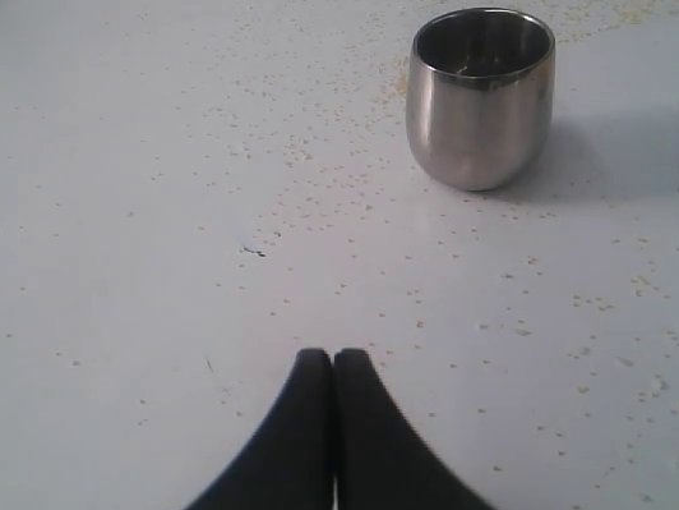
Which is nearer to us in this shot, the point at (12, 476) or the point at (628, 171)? the point at (12, 476)
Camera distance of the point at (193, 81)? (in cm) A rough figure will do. 44 centimeters
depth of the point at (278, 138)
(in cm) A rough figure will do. 39 centimeters
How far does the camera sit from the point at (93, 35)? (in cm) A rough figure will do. 51 centimeters
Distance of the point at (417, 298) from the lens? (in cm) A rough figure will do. 30 centimeters
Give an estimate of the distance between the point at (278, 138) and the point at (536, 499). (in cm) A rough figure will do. 25 centimeters
